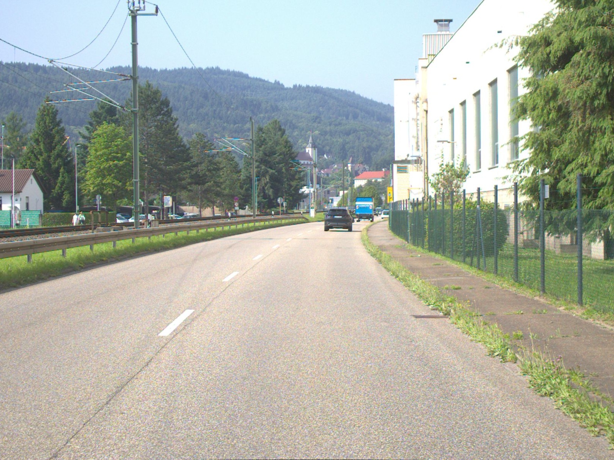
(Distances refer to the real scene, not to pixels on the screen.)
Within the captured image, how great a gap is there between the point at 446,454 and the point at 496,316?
9512mm

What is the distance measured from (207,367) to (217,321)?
199 inches

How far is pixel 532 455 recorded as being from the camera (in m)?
8.34

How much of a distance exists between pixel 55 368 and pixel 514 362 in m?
4.51

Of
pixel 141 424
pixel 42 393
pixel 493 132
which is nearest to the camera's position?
pixel 141 424

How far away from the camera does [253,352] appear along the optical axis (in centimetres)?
1403

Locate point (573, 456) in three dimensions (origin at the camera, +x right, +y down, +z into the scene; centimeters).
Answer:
(168, 142, 831)

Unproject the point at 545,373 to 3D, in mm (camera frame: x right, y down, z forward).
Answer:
(2102, 1260, 11598)

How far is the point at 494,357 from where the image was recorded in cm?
1385

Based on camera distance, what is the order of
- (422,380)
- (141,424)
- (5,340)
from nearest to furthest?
(141,424) < (422,380) < (5,340)

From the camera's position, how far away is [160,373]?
39.9ft

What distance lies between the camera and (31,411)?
9.76m

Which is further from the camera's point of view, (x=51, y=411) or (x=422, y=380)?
(x=422, y=380)

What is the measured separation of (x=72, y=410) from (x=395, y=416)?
7.96 ft

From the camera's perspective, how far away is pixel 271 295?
23081mm

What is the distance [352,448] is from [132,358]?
520 centimetres

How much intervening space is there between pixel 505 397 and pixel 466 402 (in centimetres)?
48

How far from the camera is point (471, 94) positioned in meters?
72.9

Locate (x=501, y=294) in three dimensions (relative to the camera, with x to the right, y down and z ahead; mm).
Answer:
(3261, 1076, 22040)

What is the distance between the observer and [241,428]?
915 centimetres

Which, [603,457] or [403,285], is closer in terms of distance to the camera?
[603,457]

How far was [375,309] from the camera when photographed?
2021 cm

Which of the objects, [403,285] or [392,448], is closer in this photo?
[392,448]
